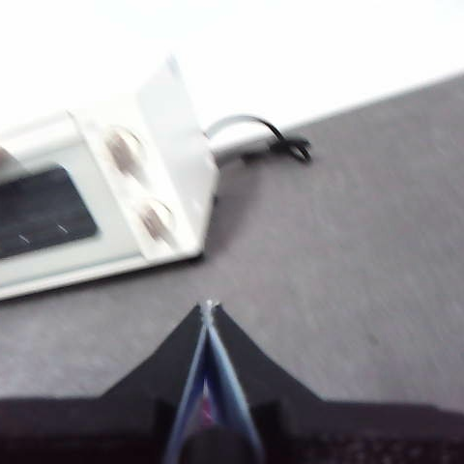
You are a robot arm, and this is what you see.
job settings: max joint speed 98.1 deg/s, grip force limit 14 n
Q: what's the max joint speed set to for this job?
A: 98.1 deg/s
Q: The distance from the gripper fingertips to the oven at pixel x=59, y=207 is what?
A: around 36.1 cm
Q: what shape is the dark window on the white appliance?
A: it's a rectangle with rounded corners.
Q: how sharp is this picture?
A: pretty blurry overall
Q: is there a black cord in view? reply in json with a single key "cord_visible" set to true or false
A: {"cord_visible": true}
